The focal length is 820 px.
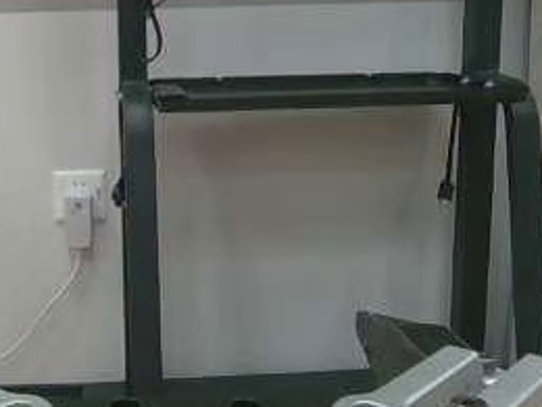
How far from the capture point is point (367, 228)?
142.4 centimetres

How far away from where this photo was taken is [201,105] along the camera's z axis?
3.302 feet

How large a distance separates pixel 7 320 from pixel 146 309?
16.12 inches

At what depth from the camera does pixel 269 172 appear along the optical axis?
1367mm

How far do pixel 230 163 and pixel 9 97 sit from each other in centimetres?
37.6

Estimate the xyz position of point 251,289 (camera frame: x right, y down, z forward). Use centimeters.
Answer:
(-3.8, 14.3, 141.1)

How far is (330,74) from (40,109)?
1.547 feet

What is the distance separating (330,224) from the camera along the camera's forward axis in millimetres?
1410

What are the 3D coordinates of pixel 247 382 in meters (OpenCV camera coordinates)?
(-0.042, 0.280, 1.318)

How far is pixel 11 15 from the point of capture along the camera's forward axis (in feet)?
4.015

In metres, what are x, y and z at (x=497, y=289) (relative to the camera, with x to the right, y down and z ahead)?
(0.363, 0.138, 1.442)

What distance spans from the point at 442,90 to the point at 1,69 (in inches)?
26.16

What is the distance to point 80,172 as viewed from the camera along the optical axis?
4.278 feet

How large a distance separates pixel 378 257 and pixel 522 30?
0.435 meters

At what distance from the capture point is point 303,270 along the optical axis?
1420mm

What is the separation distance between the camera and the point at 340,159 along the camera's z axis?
1.384 m

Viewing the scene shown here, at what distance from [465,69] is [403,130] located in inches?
6.21

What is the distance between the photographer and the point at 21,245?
51.94 inches
